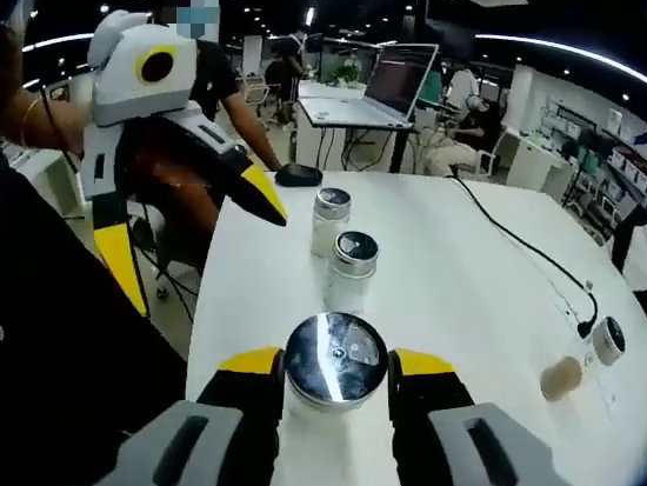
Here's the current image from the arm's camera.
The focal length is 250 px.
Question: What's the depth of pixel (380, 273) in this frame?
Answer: 331 mm

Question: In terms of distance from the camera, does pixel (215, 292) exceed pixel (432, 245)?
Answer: Nope

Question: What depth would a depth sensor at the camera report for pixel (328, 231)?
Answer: 313 mm

